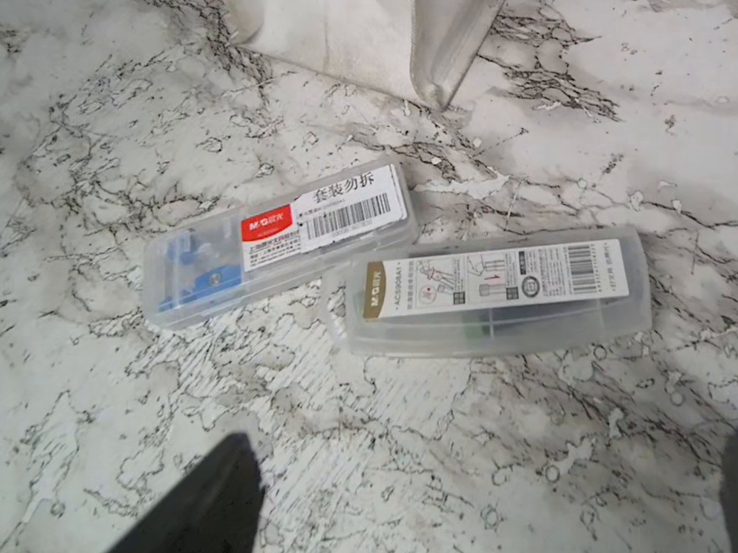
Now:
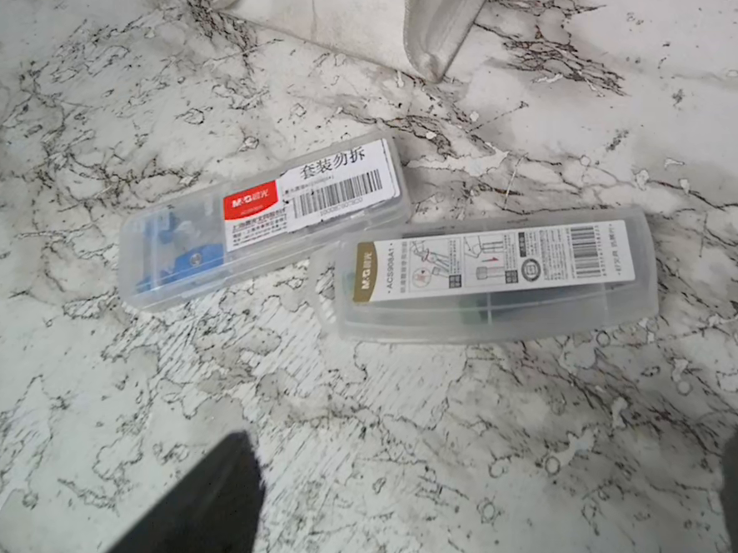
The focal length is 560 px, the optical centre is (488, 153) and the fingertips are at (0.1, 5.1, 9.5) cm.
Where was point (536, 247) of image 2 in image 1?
[536, 265]
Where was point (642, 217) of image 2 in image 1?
[636, 236]
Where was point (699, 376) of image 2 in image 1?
[691, 387]
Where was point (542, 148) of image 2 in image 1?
[541, 172]
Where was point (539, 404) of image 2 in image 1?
[539, 415]
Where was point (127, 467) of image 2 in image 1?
[148, 477]
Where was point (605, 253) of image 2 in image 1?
[600, 270]
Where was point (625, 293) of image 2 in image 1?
[620, 308]
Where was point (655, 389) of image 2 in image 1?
[649, 400]
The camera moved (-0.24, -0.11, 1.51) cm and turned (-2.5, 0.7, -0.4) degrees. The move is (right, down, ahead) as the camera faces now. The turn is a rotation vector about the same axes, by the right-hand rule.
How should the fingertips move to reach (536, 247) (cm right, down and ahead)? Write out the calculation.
In image 1: (536, 265)
Lens distortion: small
Corrected for the turn = (536, 265) rotated by (2.5, -0.7, 0.4) degrees = (528, 240)
Shift in x = 528 - 536 = -8 px, too small to triangulate
Estimated depth ≈ 22.4 cm
Right of the camera ≈ 1.9 cm
Down from the camera ≈ 3.5 cm
Offset = (right, down, depth) - fingertips = (1.9, 3.5, 22.4) - (0.1, 5.1, 9.5) = (1.8, -1.6, 12.9) cm
If I closed now, would that point be between the fingertips? no
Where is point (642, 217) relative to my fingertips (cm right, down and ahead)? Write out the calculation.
In image 1: (636, 236)
Lens distortion: small
Corrected for the turn = (636, 236) rotated by (2.5, -0.7, 0.4) degrees = (627, 212)
Shift in x = 627 - 642 = -15 px
Pixels from centre = 627 - 488 = 139 px
Depth = (focal length × move right - pixels from centre × move ahead) / shift = (560 × (-0.24) - 139 × 1.51) / (-15) = (-134.4 - 209.89) / (-15) = -344.29 / (-15) = 23.0 cm
Right of the camera ≈ 6.3 cm
Down from the camera ≈ 2.4 cm
Offset = (right, down, depth) - fingertips = (6.3, 2.4, 23.0) - (0.1, 5.1, 9.5) = (6.2, -2.7, 13.5) cm
If I closed now, would that point be between the fingertips? no
